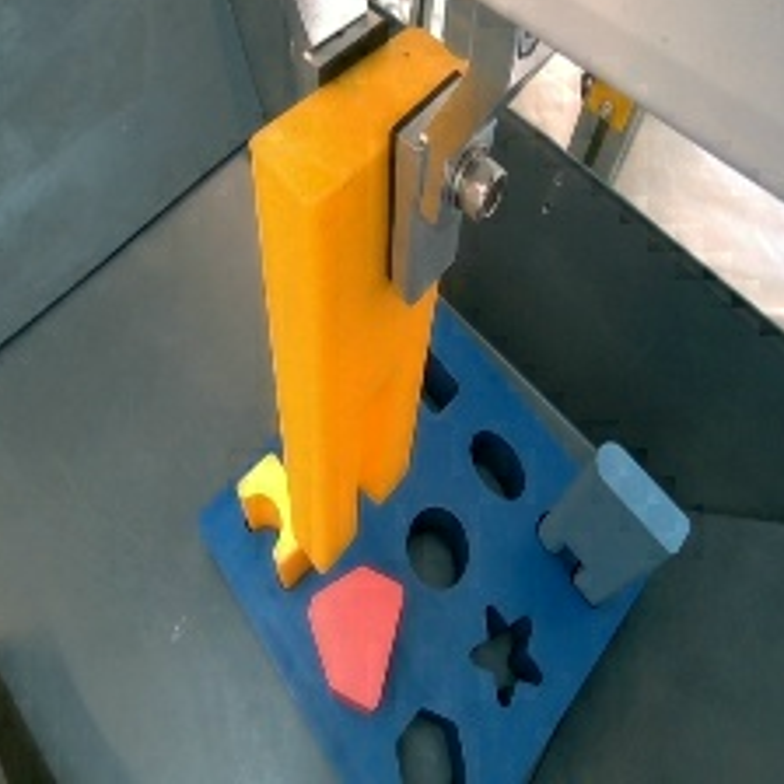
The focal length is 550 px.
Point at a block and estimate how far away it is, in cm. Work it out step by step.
Position in the image: (355, 624)
Opposite edges: (312, 628), (394, 646)
Span in the image = √((394 − 312)² + (646 − 628)²) = 84 px
True span ≈ 4.6 cm
Distance = focal length × true span / span in the image = 550 × 4.6 / 84 = 30.1 cm
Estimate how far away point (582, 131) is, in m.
0.430
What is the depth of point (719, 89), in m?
0.063
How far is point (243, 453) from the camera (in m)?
0.449
